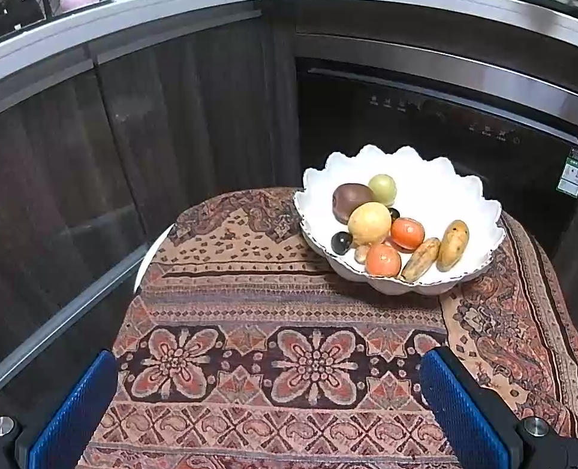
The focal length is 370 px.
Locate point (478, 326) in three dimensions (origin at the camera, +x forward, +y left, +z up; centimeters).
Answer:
(39.0, -22.8, -10.7)

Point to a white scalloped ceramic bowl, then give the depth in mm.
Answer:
(470, 201), 499 mm

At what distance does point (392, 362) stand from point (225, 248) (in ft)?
0.896

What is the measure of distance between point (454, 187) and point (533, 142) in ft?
0.583

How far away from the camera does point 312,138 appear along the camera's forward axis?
788 millimetres

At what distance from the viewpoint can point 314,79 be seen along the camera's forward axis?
0.695 m

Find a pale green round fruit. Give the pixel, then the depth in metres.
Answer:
(382,188), 0.537 metres

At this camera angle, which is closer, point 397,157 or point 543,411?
point 543,411

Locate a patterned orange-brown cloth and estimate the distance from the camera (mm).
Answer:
(284, 411), 328 mm

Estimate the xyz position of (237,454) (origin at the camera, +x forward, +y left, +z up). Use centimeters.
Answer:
(29.2, 4.5, -20.2)

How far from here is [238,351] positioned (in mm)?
378

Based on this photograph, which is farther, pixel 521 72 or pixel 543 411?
pixel 521 72

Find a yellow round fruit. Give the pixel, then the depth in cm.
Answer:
[367,223], 46.0 cm

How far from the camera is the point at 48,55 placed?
32.9 cm

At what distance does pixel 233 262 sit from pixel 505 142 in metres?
0.490

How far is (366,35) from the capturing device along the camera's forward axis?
0.580m

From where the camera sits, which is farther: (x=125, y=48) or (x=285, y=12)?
(x=285, y=12)

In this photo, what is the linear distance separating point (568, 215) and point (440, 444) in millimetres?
493

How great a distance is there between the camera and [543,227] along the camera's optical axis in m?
0.575

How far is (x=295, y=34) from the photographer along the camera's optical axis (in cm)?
65.3

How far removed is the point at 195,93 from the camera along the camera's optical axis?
57.5 centimetres
